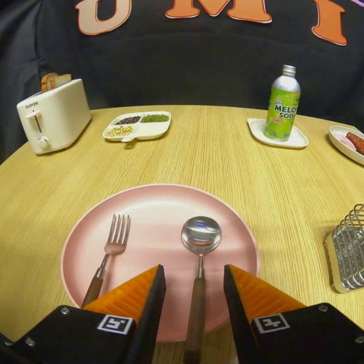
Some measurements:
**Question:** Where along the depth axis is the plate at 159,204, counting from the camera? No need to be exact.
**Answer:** around 0.26 meters

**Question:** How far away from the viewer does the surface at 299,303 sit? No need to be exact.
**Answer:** around 0.07 meters

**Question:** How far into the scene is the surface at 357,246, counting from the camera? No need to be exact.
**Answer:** around 0.15 meters

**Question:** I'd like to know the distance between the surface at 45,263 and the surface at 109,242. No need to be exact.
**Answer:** around 0.10 meters

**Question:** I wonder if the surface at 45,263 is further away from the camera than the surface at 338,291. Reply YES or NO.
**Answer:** YES

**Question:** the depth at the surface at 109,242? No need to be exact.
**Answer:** around 0.21 meters

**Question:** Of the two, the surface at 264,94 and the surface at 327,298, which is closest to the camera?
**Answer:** the surface at 327,298

